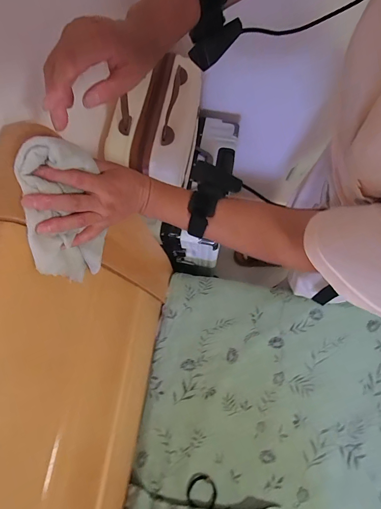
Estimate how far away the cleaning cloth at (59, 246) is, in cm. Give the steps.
Opposite edges: (54, 136), (71, 280)
Physical size ≈ 16.6 cm
Size in the image = sqrt((71 - 54)^2 + (280 - 136)^2) = 145 px
Focal length ≈ 310 px
Distance from the camera = focal length * physical size / size in the image = 310 * 16.6 / 145 = 35.5 cm
